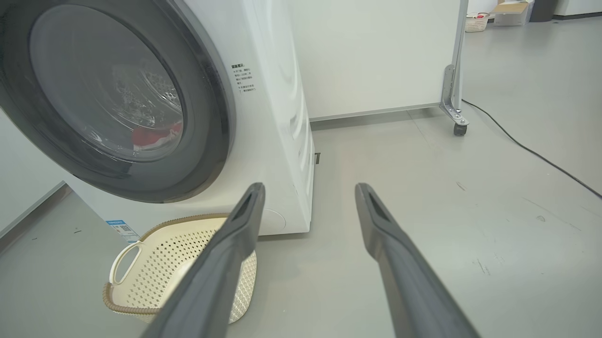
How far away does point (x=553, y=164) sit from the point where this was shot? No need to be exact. 63 centimeters
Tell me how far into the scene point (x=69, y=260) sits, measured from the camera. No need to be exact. 73 centimeters
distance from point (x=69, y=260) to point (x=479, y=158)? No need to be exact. 137 centimeters
